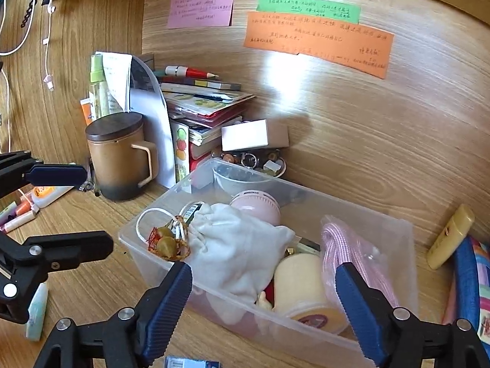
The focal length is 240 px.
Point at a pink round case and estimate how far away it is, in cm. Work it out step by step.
Location: (256, 207)
Opposite edges: (237, 194), (280, 214)
Size in the image = sqrt((280 - 237)^2 + (214 - 194)^2) = 47 px
Actual size ≈ 5.2 cm
Depth = focal length * actual size / size in the image = 240 * 5.2 / 47 = 26.6 cm
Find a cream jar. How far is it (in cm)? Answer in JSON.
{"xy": [304, 284], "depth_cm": 17.9}
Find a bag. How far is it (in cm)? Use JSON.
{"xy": [346, 254], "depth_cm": 17.4}
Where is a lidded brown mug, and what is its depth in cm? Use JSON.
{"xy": [120, 150], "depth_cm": 26.8}
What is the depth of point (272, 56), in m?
0.29
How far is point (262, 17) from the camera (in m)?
0.26
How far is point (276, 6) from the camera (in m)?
0.24
